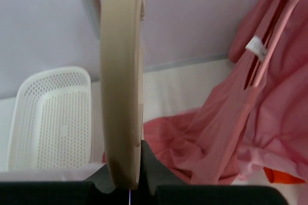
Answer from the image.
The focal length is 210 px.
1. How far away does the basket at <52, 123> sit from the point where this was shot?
678 millimetres
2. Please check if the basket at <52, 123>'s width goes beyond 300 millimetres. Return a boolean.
False
